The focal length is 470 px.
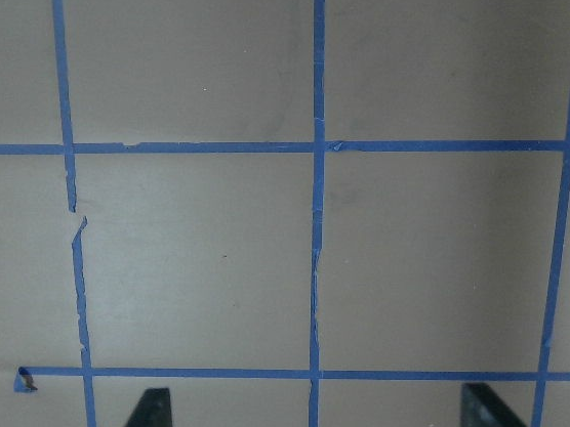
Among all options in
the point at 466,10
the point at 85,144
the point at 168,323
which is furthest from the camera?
the point at 168,323

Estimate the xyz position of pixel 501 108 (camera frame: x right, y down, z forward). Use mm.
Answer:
(204, -100, 449)

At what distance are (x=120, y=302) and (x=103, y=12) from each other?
285 millimetres

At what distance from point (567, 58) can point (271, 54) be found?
27.4cm

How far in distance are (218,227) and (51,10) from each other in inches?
10.09

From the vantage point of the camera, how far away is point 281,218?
0.473 metres

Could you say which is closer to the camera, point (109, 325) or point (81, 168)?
point (81, 168)

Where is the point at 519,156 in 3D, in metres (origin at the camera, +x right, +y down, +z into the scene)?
(0.225, -0.055, 0.457)

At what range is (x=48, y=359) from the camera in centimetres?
50.8

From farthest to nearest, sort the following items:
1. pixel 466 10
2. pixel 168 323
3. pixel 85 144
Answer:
pixel 168 323
pixel 85 144
pixel 466 10

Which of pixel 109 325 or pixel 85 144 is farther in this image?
pixel 109 325

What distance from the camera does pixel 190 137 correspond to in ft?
1.512

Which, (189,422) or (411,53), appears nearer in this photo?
(411,53)

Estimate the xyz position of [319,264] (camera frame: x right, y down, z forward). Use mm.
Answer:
(35, 52, 481)

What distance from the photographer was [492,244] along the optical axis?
18.63 inches

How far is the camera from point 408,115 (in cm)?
45.2

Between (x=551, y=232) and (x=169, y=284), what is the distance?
1.269 ft

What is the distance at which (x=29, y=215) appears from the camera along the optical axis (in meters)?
0.479

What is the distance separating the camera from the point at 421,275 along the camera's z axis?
0.481 m

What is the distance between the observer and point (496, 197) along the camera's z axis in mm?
464

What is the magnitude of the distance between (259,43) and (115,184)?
19.7 cm

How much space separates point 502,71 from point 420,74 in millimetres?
76

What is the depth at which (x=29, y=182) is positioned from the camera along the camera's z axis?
47.2 cm
